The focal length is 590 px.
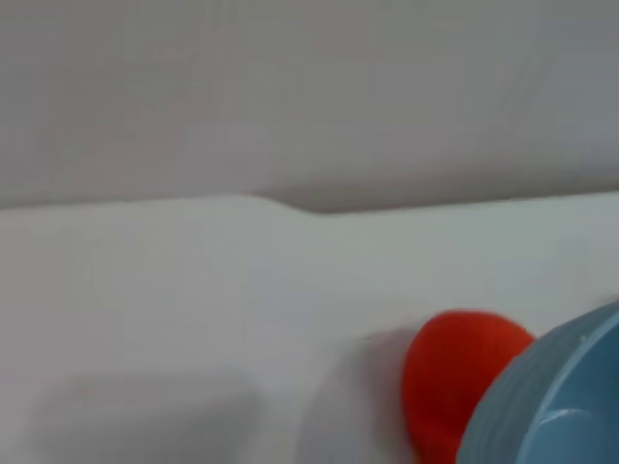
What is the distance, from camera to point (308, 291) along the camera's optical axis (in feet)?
1.162

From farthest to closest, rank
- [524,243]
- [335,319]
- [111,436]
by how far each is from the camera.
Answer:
[524,243], [335,319], [111,436]

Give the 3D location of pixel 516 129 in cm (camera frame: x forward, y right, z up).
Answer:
(42.5, 15.3, 7.6)

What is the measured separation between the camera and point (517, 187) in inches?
19.42

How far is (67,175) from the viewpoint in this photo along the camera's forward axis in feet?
1.169

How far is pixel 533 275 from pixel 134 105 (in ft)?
0.922

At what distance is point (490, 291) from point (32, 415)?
0.277m

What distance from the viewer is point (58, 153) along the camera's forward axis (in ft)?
1.120

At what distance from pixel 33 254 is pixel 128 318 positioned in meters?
0.066

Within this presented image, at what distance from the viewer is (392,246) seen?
0.394 metres

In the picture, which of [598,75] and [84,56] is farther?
[598,75]

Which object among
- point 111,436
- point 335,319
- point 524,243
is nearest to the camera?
point 111,436

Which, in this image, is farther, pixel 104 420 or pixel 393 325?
pixel 393 325

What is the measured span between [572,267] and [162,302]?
0.284 metres

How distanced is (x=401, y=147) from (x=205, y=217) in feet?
0.476

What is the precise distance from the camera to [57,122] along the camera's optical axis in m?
0.324

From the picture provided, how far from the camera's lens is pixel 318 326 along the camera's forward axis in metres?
0.341

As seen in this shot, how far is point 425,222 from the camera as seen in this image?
1.361 ft

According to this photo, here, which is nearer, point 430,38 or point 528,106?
point 430,38

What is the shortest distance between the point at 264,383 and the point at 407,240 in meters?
0.148

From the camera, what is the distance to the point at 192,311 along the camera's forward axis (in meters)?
0.328

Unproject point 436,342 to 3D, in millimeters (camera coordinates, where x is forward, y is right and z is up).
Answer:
(297, 67, -54)

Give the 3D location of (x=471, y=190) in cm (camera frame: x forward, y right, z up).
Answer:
(48.0, 13.7, 3.6)
